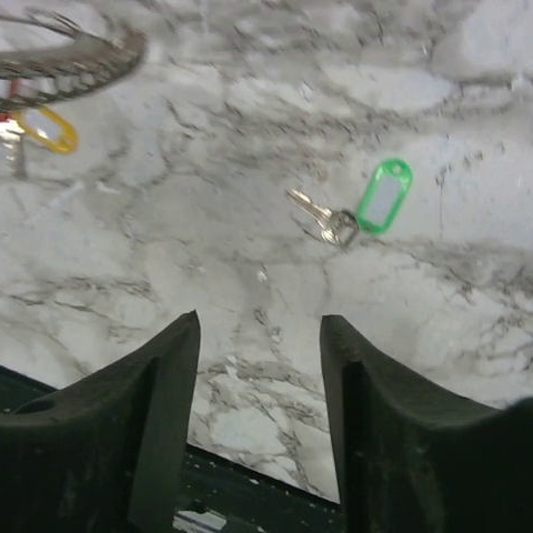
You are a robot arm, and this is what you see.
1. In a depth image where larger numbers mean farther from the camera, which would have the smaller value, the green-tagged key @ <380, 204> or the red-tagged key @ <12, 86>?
the red-tagged key
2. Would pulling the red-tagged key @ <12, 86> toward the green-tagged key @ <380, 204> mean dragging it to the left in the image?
no
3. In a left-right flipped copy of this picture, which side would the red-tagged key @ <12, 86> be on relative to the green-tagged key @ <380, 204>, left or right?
right
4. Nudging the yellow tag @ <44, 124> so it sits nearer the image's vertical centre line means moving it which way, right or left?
right
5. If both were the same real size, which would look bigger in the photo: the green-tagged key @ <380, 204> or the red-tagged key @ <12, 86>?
the red-tagged key
